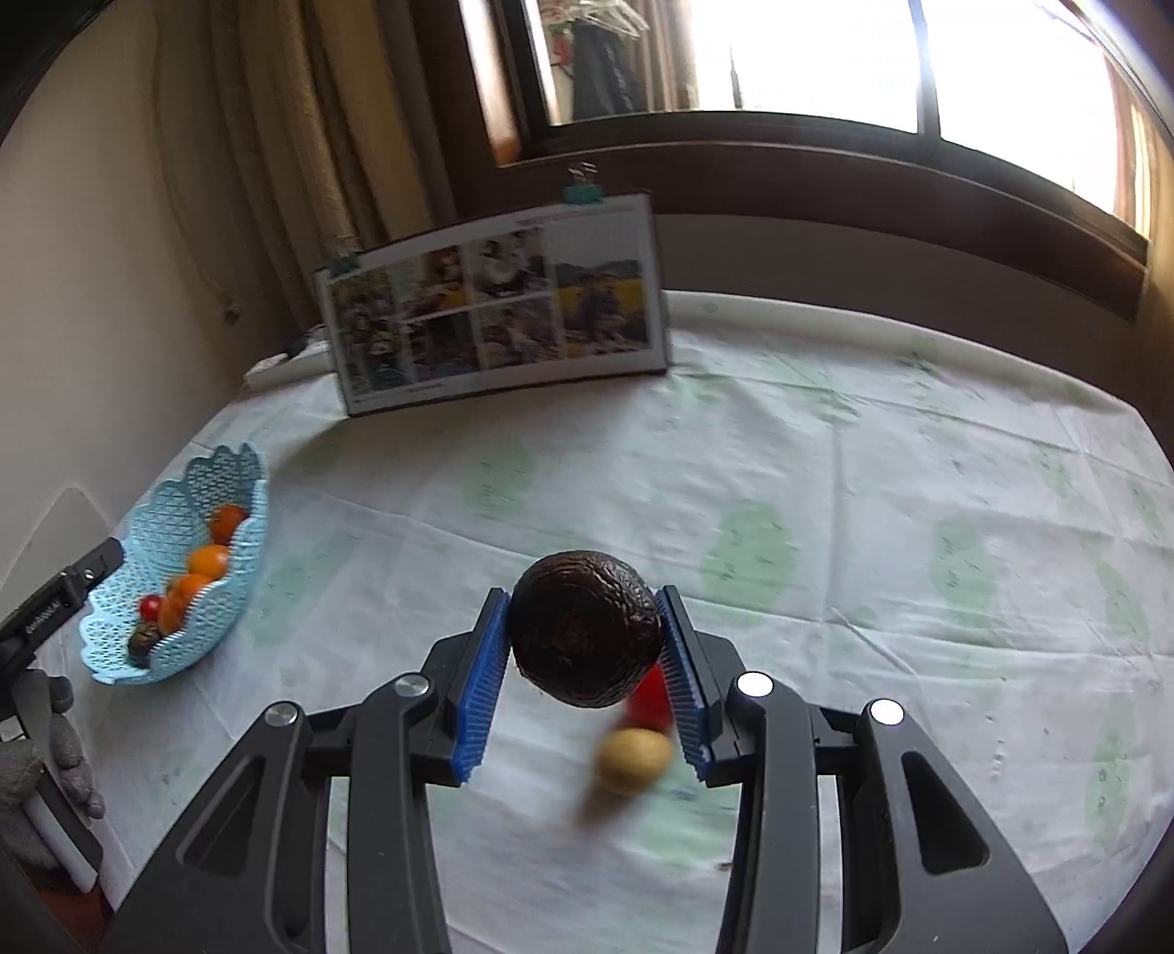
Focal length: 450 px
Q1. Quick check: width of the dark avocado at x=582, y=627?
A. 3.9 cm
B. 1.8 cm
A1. A

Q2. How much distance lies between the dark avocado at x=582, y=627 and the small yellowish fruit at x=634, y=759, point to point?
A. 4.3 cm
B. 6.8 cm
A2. B

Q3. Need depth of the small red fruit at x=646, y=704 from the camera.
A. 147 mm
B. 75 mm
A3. A

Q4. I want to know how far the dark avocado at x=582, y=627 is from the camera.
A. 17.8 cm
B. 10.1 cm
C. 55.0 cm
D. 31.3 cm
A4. B

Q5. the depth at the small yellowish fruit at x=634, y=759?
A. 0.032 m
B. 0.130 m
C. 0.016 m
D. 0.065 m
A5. B

